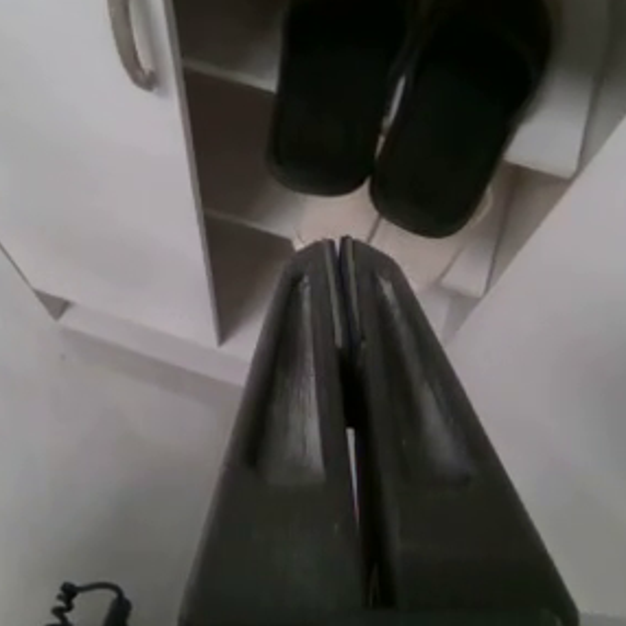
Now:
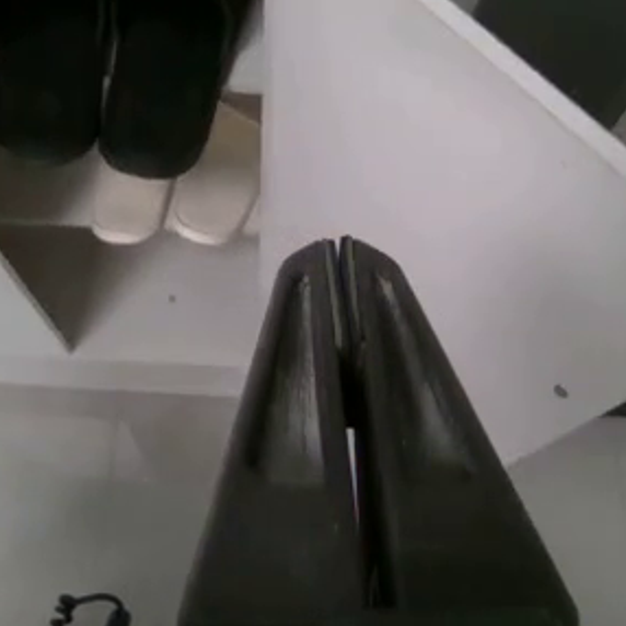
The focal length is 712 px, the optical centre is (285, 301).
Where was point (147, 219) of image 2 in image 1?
hidden
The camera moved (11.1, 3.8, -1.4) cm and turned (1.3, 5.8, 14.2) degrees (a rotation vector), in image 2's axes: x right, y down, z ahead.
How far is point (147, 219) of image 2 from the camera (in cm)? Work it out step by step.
Match in image 1: hidden, so can't triangulate
Estimated depth ≈ 68.0 cm
